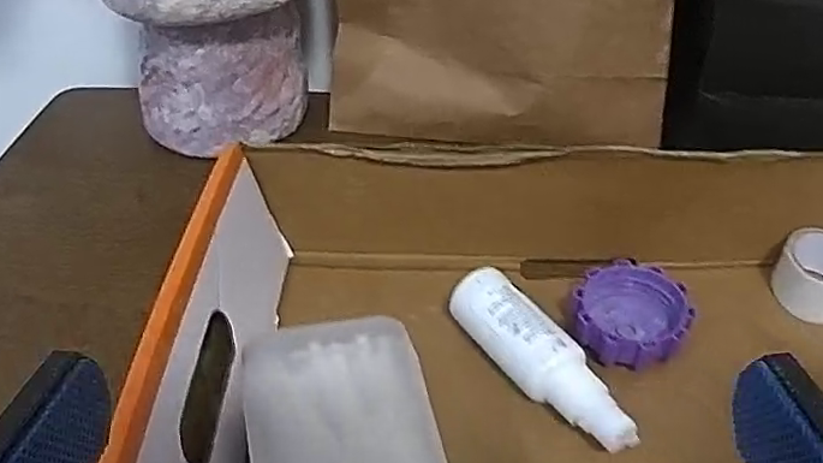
Estimate the white cylindrical bottle's real width, not how big it looks in the image. I need it in m. -> 0.028 metres
Which has the lower depth value, the white cylindrical bottle or the frosted rectangular tub? -> The frosted rectangular tub
Who's farther from the camera here, the ridged purple lid or the box? -> The ridged purple lid
